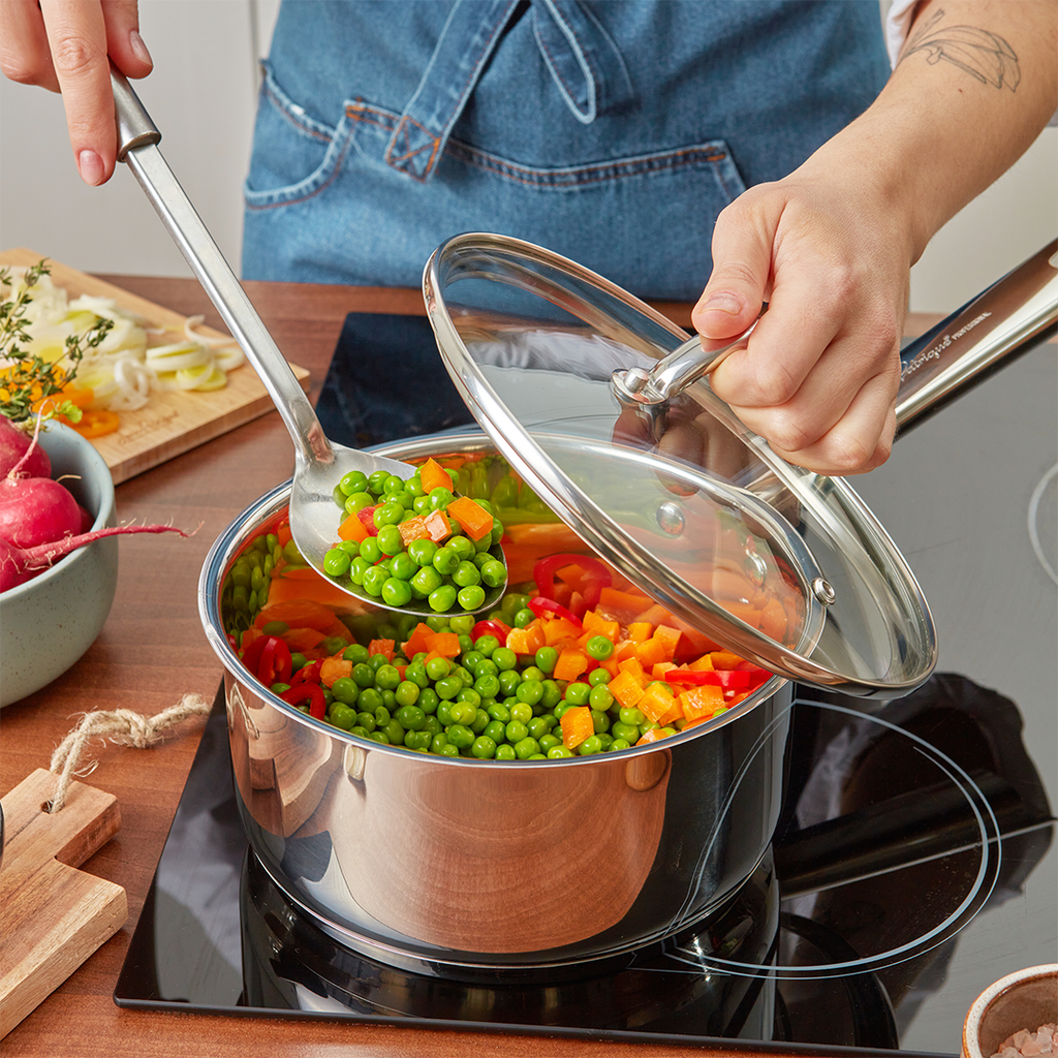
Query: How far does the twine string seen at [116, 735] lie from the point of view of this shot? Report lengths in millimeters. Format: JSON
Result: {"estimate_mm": 564}
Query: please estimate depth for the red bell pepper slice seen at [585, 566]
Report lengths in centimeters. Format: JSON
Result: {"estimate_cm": 59.2}
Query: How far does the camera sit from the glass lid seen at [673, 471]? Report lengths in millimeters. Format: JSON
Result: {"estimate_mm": 517}
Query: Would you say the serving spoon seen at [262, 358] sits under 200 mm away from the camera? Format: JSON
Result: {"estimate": false}
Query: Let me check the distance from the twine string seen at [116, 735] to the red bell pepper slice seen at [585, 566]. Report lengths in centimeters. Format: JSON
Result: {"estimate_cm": 17.9}
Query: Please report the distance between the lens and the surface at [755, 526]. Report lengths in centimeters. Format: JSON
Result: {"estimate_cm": 52.1}
